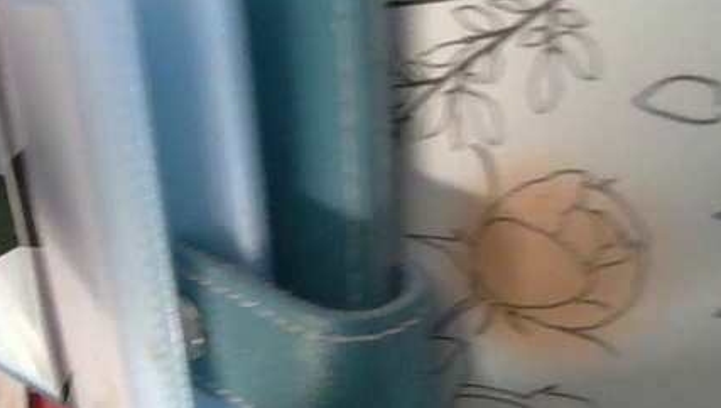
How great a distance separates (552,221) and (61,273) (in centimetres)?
8.7

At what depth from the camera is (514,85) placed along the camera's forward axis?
71 millimetres

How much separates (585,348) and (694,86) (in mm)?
27

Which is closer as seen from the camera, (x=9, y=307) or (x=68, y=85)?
(x=68, y=85)

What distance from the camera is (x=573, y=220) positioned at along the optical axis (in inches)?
2.77

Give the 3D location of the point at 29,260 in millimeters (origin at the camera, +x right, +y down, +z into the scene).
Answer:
(-66, 11, 141)

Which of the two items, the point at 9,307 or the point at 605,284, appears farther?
the point at 9,307

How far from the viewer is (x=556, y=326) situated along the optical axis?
7.5cm

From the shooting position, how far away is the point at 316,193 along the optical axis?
0.271 ft

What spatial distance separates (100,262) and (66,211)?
14 mm

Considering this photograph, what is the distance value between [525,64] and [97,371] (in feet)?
0.284

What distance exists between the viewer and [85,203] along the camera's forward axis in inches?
4.02

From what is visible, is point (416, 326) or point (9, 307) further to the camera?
point (9, 307)

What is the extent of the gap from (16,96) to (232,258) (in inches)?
2.46

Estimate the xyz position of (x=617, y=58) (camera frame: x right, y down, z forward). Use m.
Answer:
(0.022, -0.012, 0.064)

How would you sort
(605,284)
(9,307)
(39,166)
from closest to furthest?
(605,284), (39,166), (9,307)

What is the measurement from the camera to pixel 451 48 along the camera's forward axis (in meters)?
0.075

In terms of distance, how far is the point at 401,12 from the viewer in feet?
0.256

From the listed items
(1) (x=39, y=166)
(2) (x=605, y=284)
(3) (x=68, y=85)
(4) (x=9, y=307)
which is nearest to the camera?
(2) (x=605, y=284)

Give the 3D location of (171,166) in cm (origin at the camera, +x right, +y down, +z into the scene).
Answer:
(-2.3, -0.4, 8.5)

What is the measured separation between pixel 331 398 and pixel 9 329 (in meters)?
0.115

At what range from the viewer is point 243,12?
0.083 metres

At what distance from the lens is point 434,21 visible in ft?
0.247
